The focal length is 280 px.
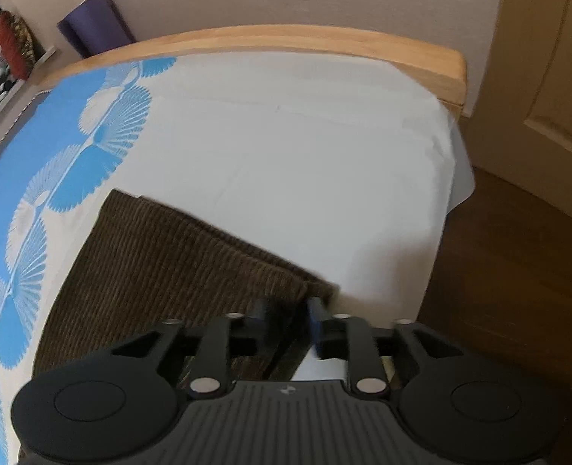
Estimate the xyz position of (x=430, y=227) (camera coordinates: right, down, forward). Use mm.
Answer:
(115, -4, 205)

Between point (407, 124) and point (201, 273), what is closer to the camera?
point (201, 273)

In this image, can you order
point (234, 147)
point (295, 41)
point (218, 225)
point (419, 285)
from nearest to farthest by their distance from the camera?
1. point (419, 285)
2. point (218, 225)
3. point (234, 147)
4. point (295, 41)

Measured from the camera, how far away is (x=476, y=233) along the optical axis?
53.4 centimetres

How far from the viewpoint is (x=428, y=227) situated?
0.205m

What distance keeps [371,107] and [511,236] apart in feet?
1.711

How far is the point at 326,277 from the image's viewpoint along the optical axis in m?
0.204

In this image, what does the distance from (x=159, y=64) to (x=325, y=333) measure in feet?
1.716

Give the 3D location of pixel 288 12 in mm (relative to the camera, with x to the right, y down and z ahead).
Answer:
(4, -601, 602)

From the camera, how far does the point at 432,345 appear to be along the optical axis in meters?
0.076

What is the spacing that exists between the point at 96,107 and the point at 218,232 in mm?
454

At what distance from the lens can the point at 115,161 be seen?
332 millimetres

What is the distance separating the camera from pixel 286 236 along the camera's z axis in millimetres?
225

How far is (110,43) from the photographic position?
77.5 centimetres

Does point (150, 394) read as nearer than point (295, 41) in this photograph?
Yes

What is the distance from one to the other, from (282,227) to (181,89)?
0.282 m

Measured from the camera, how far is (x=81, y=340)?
19.8 cm

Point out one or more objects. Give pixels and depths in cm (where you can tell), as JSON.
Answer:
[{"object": "sheet", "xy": [291, 154], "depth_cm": 25.8}, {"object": "pants", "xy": [159, 267], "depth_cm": 20.9}, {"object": "door", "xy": [548, 78]}]
